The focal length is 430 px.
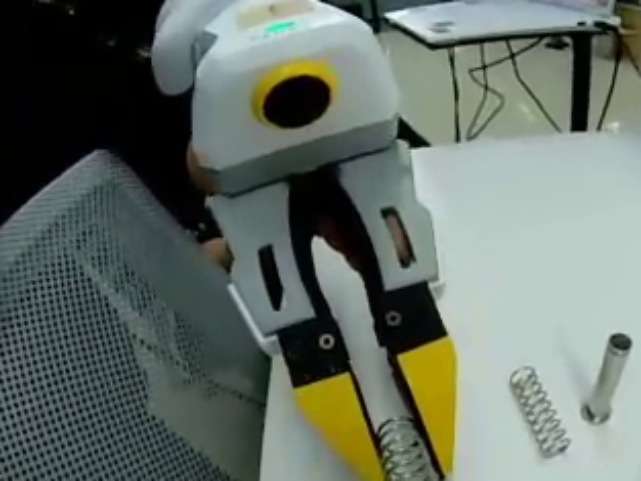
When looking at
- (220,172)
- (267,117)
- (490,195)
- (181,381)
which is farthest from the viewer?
(490,195)

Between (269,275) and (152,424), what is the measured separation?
0.118 m

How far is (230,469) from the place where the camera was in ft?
0.748

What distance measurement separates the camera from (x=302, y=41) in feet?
0.391

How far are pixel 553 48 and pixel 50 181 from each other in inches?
183.62

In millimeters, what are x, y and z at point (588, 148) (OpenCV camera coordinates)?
(311, -125, 444)

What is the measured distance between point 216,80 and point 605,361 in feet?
0.620

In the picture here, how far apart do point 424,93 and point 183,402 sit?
9.593 feet

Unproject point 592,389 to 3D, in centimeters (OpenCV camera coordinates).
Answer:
(13.4, 7.1, 17.5)

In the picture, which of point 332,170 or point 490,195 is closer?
point 332,170

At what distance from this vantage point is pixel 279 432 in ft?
0.759

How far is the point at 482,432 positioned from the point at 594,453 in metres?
0.061

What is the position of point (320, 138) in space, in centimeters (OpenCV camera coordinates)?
(-0.1, -3.6, 15.2)

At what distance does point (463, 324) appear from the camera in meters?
0.263

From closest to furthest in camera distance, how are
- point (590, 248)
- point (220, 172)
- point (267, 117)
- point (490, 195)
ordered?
point (267, 117) → point (220, 172) → point (590, 248) → point (490, 195)

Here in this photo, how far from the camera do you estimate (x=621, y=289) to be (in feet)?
0.811

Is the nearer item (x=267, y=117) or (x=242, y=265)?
(x=267, y=117)

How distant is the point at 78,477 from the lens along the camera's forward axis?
6.13 inches

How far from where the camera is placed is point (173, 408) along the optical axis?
0.222 m

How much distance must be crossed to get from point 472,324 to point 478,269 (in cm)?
5.8

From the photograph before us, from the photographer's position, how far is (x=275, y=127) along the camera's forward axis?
0.139 meters

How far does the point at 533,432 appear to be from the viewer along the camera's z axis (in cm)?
18.4

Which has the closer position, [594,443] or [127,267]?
[594,443]
